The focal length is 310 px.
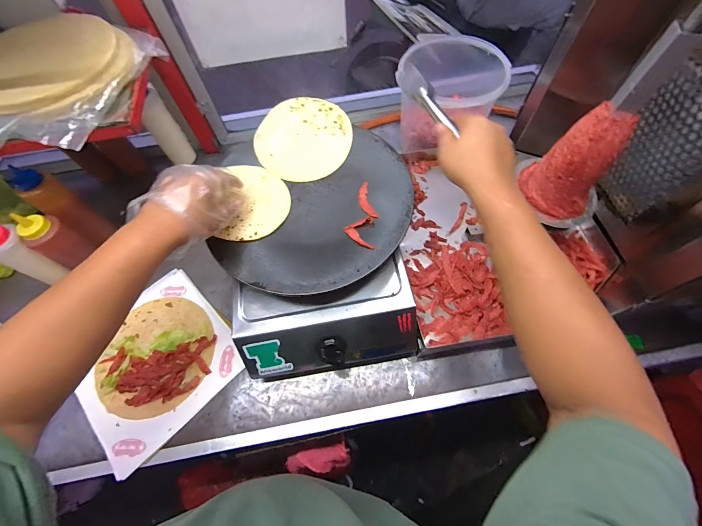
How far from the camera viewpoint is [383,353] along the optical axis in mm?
497

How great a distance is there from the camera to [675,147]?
407 millimetres

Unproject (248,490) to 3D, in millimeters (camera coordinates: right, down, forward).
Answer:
(-135, 298, 405)

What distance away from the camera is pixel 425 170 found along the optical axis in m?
0.677

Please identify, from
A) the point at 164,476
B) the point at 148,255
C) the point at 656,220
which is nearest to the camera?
the point at 148,255

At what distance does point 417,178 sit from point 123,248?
0.531 meters

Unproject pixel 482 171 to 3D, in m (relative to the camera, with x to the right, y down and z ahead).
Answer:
(0.148, -0.104, 0.350)

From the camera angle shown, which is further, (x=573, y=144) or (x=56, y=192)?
(x=56, y=192)

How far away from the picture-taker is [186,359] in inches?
21.47

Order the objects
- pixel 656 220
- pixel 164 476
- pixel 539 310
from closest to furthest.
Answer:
pixel 539 310, pixel 656 220, pixel 164 476

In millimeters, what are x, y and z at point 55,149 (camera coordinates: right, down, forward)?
(-683, -262, 716)

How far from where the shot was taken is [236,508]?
35.1 cm

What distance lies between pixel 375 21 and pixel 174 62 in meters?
1.614

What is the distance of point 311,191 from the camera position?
53.0 centimetres

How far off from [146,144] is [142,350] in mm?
535

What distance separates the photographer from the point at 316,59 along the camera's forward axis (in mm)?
2049

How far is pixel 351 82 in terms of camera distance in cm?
209.6

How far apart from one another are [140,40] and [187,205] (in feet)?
1.178

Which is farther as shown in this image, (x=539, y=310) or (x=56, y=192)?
(x=56, y=192)

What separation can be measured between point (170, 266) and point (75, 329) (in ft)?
1.128

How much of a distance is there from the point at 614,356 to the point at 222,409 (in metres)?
0.539

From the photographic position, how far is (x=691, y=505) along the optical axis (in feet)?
0.727

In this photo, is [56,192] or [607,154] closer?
[607,154]
